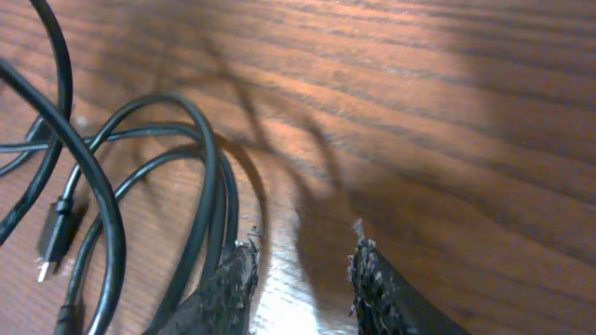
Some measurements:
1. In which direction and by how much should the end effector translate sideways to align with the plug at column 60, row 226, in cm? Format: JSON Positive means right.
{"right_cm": -12.4}
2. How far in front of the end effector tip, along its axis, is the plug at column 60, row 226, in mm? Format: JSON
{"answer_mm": 57}
